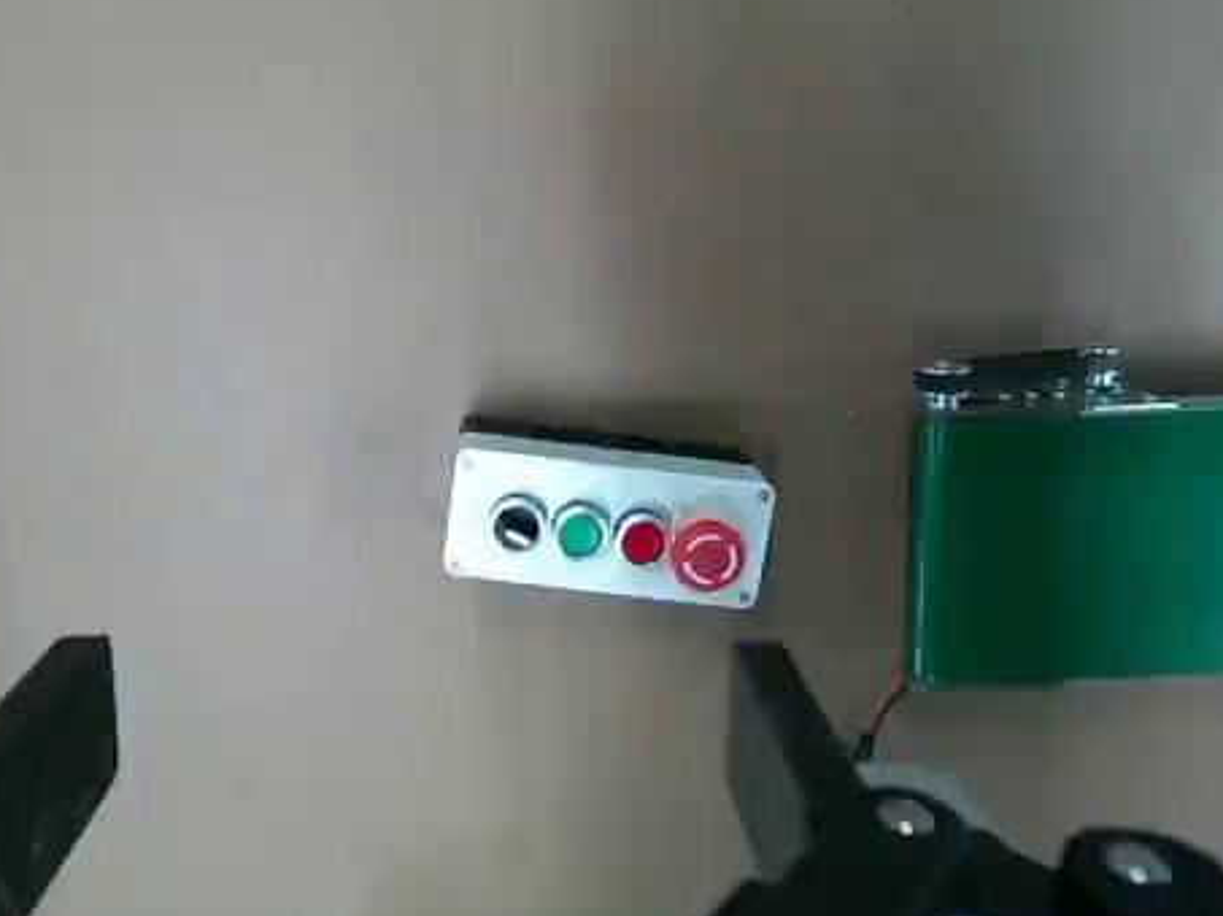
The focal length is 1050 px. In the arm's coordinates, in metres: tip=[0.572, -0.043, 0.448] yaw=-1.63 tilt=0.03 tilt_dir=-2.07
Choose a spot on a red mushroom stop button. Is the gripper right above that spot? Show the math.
Red mushroom stop button: pixel (711, 552)
Spot straight below the gripper: (461, 296)
Gap right in the picture: about 0.128 m
Gap up in the picture: about -0.124 m
Picture right, in the arm's axes = (cos(yaw), sin(yaw)) = (cos(-1.63), sin(-1.63)) = (-0.059, -0.998)
Picture up, in the arm's axes = (-sin(yaw), cos(yaw)) = (0.998, -0.059)
Move = gap right * picture right + gap up * picture up = 0.128 * (-0.059, -0.998) + (-0.124) * (0.998, -0.059) = (-0.131, -0.120) m
Target = tip + move = (0.572, -0.043) + (-0.131, -0.120) = (0.441, -0.163) m
Distance to move = sqrt((-0.131)^2 + (-0.120)^2) = 0.178 m
Lined up (within 0.02 m)? 0.178 >= 0.02, so no
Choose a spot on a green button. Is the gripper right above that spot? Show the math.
Green button: pixel (579, 530)
Spot straight below the gripper: (461, 296)
Gap right in the picture: about 0.061 m
Gap up in the picture: about -0.115 m
Picture right, in the arm's axes = (cos(yaw), sin(yaw)) = (cos(-1.63), sin(-1.63)) = (-0.059, -0.998)
Picture up, in the arm's axes = (-sin(yaw), cos(yaw)) = (0.998, -0.059)
Move = gap right * picture right + gap up * picture up = 0.061 * (-0.059, -0.998) + (-0.115) * (0.998, -0.059) = (-0.118, -0.054) m
Target = tip + move = (0.572, -0.043) + (-0.118, -0.054) = (0.454, -0.097) m
Distance to move = sqrt((-0.118)^2 + (-0.054)^2) = 0.130 m
Lined up (within 0.02 m)? 0.130 >= 0.02, so no
